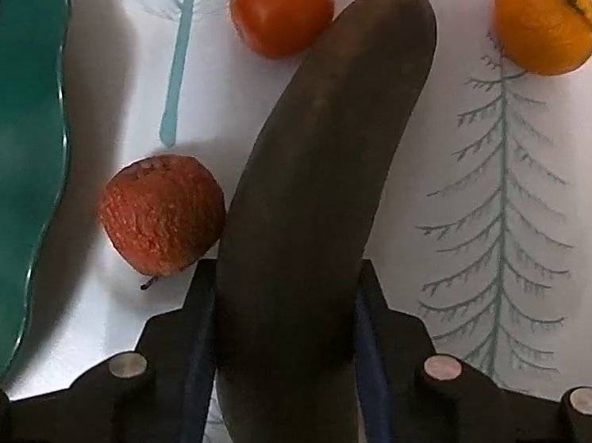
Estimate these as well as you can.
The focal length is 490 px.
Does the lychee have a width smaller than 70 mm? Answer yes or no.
yes
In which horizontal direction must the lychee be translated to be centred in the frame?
right
